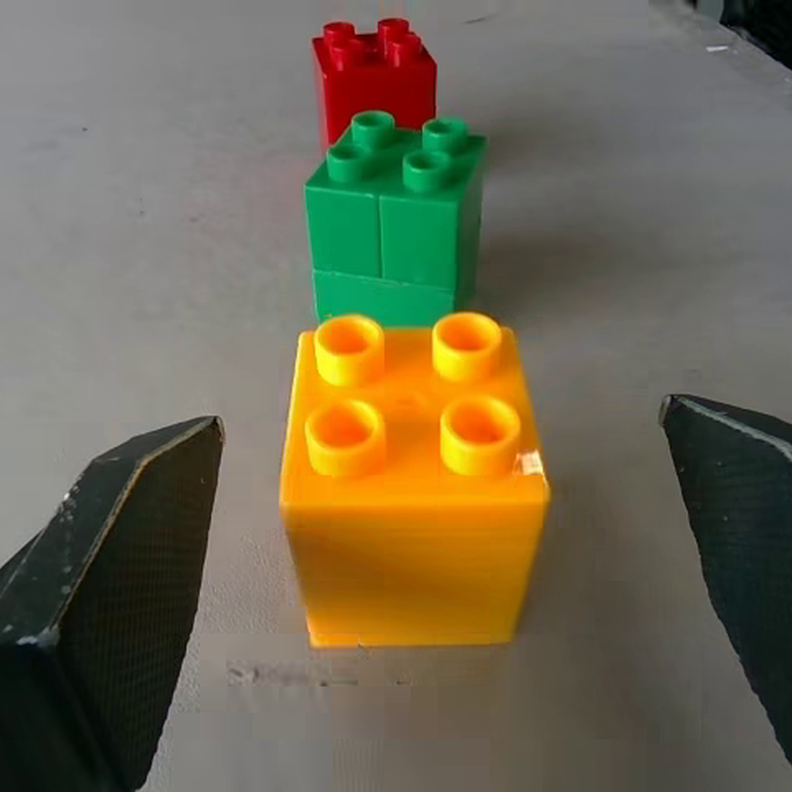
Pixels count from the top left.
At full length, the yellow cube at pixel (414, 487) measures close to 2 inches.
